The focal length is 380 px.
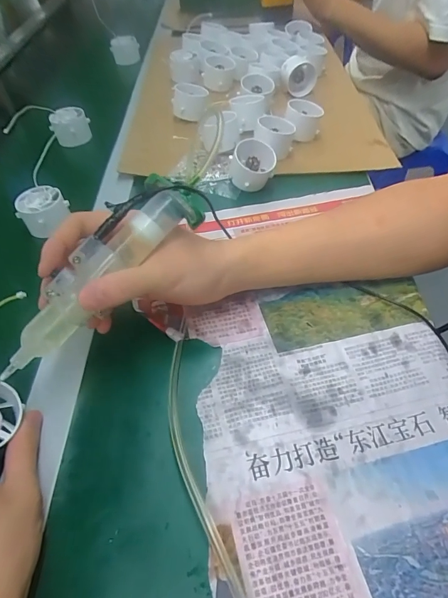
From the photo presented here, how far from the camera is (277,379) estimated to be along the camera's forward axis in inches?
11.87

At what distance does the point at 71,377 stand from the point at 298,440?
178mm

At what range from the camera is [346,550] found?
0.756 feet

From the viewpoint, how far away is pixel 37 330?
10.18 inches

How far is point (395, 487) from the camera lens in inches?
9.93

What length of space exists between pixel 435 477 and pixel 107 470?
8.80 inches

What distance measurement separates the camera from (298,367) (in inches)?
12.17

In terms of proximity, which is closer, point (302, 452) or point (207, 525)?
point (207, 525)

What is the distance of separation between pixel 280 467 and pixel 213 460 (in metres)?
0.05

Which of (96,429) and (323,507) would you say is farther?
(96,429)

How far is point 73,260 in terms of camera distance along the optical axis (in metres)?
0.26

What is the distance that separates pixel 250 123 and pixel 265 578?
51.2 centimetres

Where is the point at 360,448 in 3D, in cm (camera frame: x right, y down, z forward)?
(9.7, 10.6, 26.8)

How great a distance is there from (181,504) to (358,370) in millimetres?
168

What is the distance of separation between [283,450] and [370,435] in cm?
6.5

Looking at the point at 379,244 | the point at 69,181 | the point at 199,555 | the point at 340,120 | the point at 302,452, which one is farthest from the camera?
the point at 340,120

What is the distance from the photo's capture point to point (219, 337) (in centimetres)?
32.9

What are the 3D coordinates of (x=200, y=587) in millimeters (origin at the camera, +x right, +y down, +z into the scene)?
(-14, 169, 221)

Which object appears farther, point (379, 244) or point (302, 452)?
point (379, 244)

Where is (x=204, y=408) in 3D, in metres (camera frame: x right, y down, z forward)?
(-0.015, 0.084, 0.289)

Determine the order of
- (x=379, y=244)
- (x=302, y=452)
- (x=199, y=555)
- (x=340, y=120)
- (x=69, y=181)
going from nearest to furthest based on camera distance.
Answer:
1. (x=199, y=555)
2. (x=302, y=452)
3. (x=379, y=244)
4. (x=69, y=181)
5. (x=340, y=120)

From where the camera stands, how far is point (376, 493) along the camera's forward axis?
0.25 meters

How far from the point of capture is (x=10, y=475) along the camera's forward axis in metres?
0.24
